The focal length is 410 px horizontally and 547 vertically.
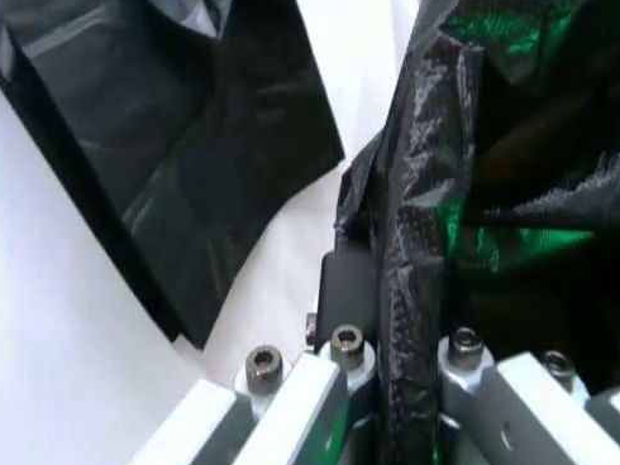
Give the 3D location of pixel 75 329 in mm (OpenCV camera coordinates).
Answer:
(-228, 71, 417)

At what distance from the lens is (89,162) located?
0.343 m

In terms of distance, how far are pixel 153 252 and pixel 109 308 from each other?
0.094m

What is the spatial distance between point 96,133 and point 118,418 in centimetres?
23.1

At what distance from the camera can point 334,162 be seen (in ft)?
1.879

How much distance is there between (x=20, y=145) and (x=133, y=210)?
112 millimetres

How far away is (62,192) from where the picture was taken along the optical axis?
40.7 cm

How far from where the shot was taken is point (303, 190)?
0.573m

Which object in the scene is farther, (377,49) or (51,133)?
(377,49)

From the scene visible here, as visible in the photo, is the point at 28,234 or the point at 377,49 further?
the point at 377,49

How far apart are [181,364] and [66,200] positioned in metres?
0.180

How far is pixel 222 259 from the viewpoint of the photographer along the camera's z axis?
462mm

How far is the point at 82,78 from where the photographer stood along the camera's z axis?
0.346 metres

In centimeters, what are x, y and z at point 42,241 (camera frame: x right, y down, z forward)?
(-24.6, 0.7, 39.8)

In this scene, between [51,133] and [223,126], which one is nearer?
[51,133]

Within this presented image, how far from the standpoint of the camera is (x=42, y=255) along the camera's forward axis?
0.398m

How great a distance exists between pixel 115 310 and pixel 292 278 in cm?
23.1

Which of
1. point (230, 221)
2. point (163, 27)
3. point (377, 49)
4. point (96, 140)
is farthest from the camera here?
point (377, 49)

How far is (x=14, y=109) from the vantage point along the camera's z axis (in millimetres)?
379

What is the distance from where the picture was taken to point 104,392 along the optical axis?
0.436 metres

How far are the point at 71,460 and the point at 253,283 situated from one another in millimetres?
237

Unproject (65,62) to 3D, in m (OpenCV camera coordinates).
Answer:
(-0.190, -0.099, 0.337)

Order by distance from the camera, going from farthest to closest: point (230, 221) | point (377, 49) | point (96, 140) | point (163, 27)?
point (377, 49)
point (230, 221)
point (163, 27)
point (96, 140)
